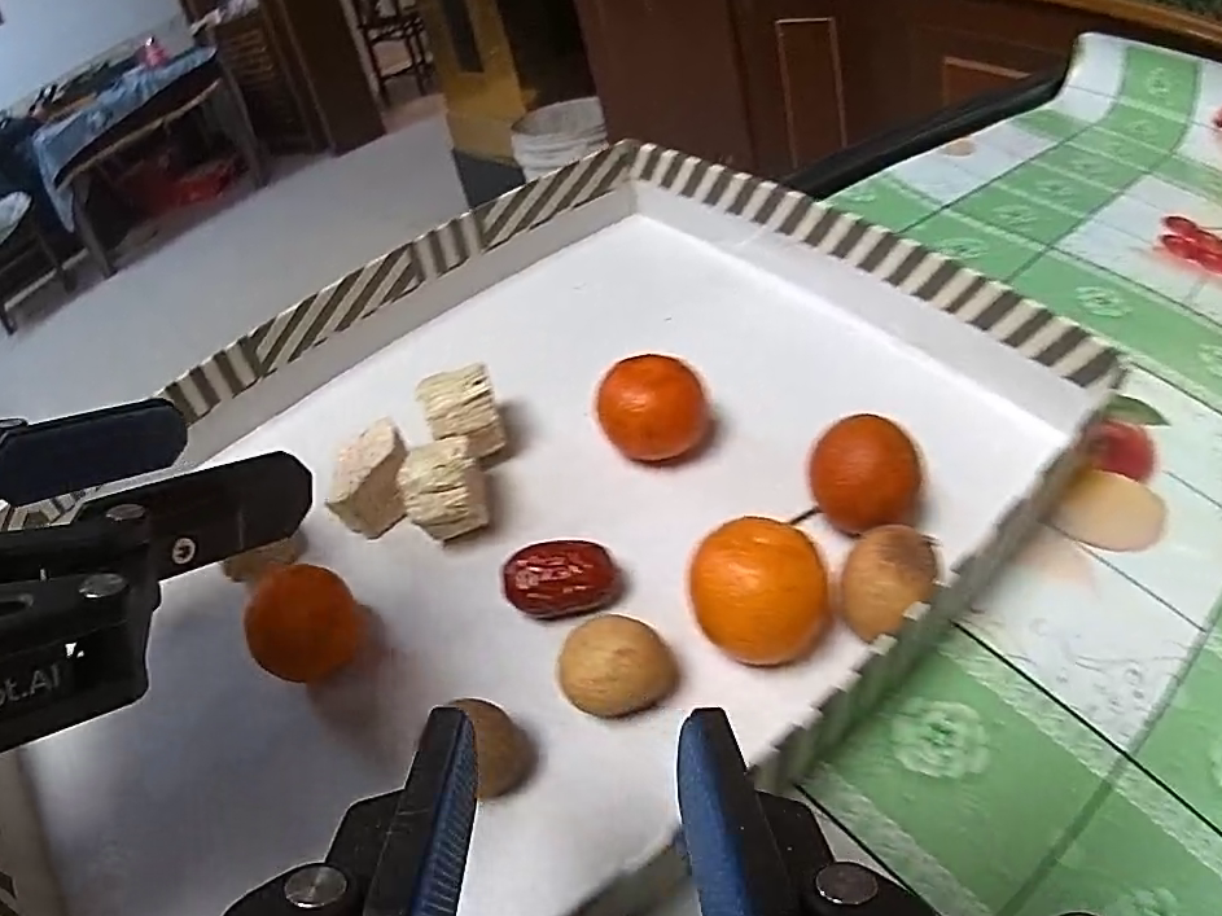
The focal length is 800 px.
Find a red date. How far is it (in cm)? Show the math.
Pixel: (561, 578)
Edge pixels: (503, 589), (620, 569)
Span in pixels = √((620 − 503)² + (589 − 569)²) = 119 px
True span ≈ 2.9 cm
Depth = focal length × true span / span in pixels = 800 × 2.9 / 119 = 19.5 cm
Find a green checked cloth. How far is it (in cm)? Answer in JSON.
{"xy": [1142, 779], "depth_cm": 14.0}
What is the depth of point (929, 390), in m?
0.232
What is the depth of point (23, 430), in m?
0.155
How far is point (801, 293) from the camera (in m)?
0.274
